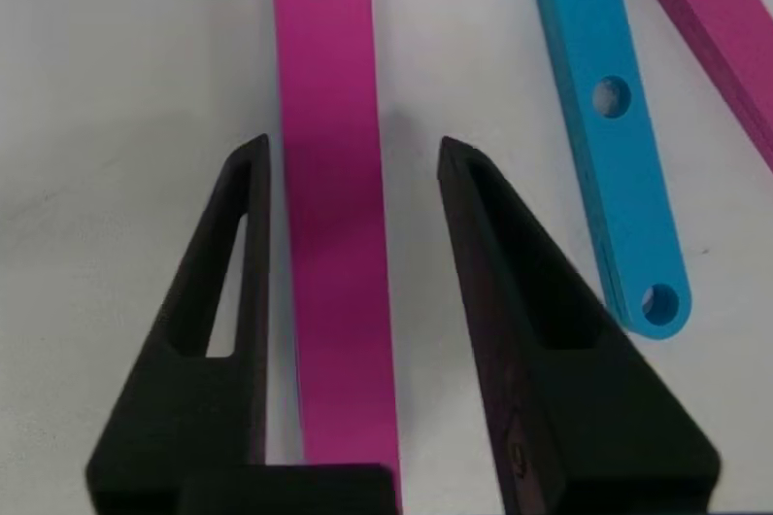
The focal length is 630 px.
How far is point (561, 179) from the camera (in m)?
0.150
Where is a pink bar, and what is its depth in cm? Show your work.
Location: (323, 18)
Endpoints: (288, 212), (383, 207)
Apparent span = sqrt((383 - 288)^2 + (212 - 207)^2) = 95 px
Actual span ≈ 2.0 cm
Distance from the camera = focal length * actual span / apparent span = 630 * 2.0 / 95 = 13.3 cm
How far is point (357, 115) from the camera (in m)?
0.129
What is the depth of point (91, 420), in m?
0.129
